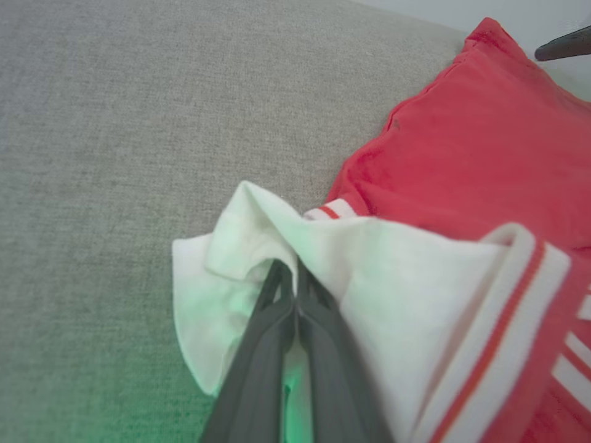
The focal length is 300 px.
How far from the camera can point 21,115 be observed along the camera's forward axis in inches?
4.53

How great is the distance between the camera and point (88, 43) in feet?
0.47

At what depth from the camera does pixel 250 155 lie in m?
0.12

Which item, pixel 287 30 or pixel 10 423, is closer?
pixel 10 423

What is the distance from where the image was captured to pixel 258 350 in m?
0.07

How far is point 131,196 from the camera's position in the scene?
107 mm

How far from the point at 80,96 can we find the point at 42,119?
0.02 metres

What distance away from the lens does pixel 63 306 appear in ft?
0.29

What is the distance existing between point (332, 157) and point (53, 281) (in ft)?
0.36

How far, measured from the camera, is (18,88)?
0.400ft

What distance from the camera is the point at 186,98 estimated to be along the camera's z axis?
0.13 meters

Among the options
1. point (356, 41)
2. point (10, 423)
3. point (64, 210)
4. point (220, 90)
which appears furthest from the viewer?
point (356, 41)

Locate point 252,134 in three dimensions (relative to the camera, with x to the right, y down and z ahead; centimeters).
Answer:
(-1.9, -3.7, 12.7)

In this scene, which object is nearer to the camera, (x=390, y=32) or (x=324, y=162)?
(x=324, y=162)

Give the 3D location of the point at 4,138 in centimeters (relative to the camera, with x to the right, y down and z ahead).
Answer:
(-11.0, -3.1, 10.9)

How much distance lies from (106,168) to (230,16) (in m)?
0.12

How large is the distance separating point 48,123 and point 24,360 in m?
0.09

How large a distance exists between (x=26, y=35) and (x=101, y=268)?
136 millimetres

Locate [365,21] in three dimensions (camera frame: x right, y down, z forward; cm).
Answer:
(4.9, -13.9, 20.1)

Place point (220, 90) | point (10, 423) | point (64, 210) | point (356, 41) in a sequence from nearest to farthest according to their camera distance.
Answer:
1. point (10, 423)
2. point (64, 210)
3. point (220, 90)
4. point (356, 41)

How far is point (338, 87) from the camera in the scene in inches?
6.07

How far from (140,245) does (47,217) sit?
0.108ft

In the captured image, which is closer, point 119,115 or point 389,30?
point 119,115
